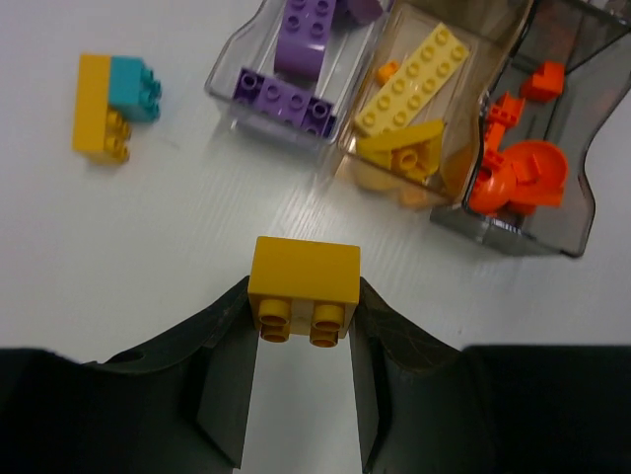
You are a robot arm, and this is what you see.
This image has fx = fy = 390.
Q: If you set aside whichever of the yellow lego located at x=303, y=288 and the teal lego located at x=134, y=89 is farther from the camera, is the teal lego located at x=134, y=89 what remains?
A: no
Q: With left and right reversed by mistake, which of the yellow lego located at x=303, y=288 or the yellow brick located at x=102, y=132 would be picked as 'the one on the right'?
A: the yellow brick
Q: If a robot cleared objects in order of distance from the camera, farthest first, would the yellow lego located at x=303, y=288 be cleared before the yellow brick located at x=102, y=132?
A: no
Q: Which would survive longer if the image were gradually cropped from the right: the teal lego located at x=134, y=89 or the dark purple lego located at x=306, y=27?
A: the teal lego
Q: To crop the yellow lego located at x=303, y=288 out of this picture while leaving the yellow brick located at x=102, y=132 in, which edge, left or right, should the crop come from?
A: right
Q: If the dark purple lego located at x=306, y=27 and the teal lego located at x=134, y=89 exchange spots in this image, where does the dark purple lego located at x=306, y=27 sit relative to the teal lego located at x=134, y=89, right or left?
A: left
